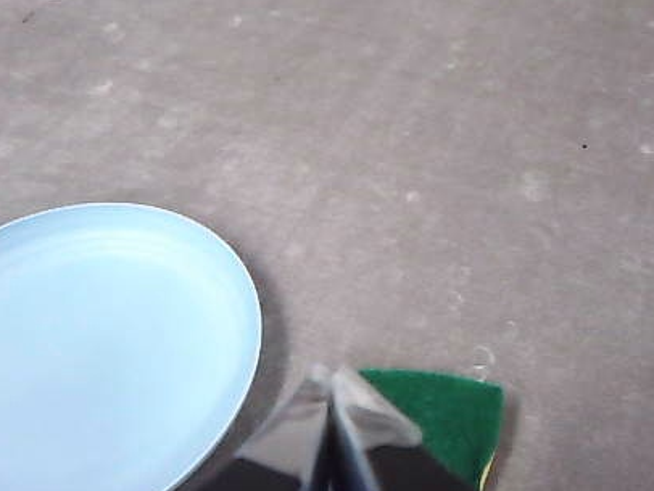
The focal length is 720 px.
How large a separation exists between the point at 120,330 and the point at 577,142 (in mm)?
308

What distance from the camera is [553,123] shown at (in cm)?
48.7

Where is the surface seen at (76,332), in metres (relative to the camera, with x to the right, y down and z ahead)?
(-0.132, 0.046, 0.386)

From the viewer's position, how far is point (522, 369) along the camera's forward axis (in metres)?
0.367

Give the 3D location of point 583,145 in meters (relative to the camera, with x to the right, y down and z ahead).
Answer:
(0.167, -0.065, 0.472)

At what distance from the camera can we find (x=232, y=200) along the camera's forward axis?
0.454 metres

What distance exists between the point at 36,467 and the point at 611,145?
0.383 m

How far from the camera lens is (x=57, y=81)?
53.9 centimetres

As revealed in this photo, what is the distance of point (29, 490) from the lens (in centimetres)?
32.9

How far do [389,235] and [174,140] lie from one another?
0.546 feet

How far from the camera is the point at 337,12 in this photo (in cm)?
58.5

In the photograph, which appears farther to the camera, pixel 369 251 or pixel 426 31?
pixel 426 31

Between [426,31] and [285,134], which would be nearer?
[285,134]

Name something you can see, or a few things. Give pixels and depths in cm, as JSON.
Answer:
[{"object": "plate", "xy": [53, 367], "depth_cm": 37.2}, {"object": "sponge", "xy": [447, 419], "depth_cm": 31.6}]

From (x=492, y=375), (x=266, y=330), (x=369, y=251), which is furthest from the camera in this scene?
(x=369, y=251)

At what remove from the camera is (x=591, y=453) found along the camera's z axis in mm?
337

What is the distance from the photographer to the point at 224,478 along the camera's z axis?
0.090m

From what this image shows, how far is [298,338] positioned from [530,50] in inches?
11.80
